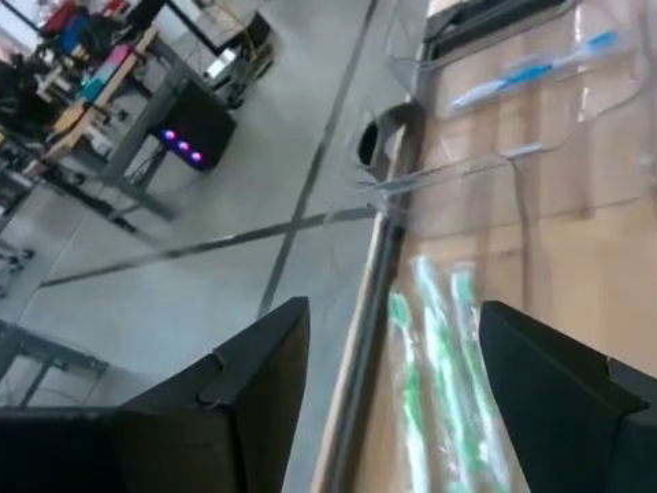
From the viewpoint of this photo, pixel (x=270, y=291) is 214.4 centimeters away.
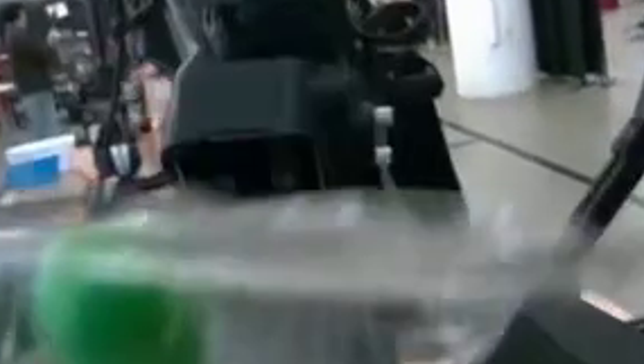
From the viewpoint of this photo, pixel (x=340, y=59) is 26.6 centimeters away.
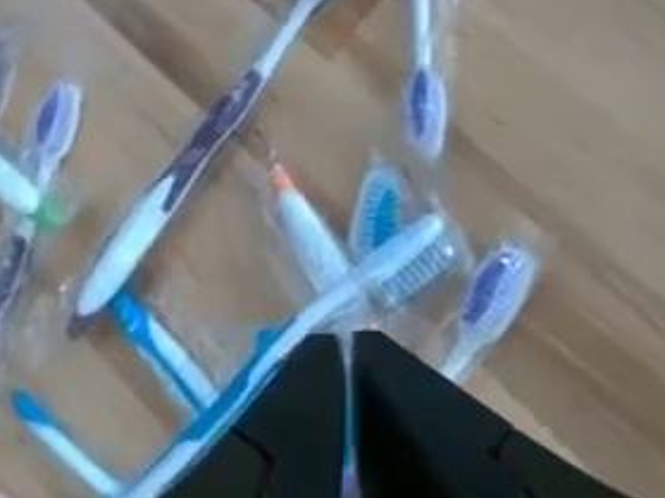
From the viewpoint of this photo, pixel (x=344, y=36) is 27.8 centimeters away.
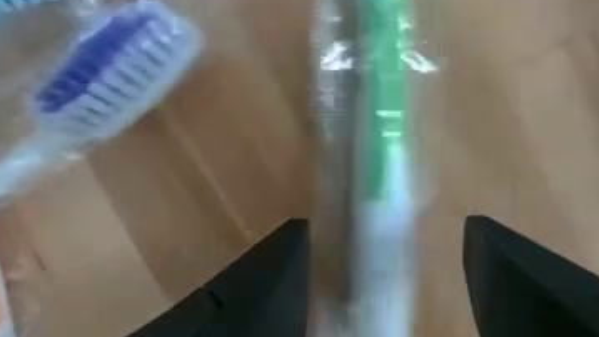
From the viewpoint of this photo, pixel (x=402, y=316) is 11.6 centimeters away.
